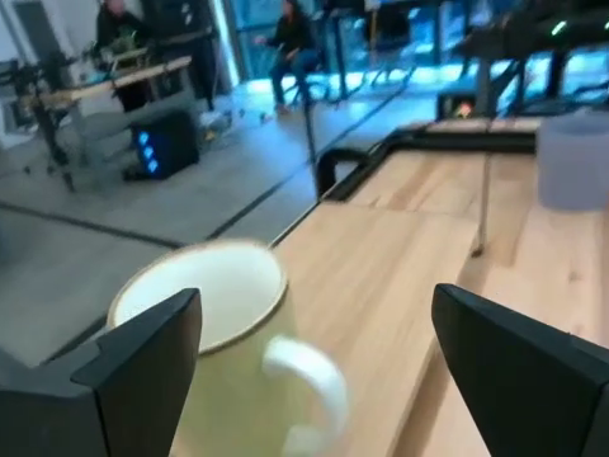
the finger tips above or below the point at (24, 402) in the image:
above
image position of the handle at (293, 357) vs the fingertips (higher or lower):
lower
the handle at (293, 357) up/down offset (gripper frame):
down by 5.6 cm
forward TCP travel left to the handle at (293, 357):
5.2 cm
